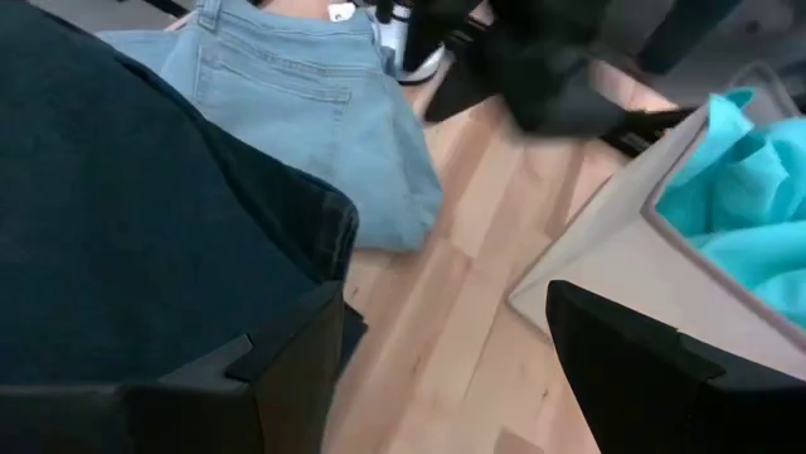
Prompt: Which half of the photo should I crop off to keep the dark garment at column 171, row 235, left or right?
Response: Right

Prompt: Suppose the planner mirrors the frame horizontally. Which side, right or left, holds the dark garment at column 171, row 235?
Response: Right

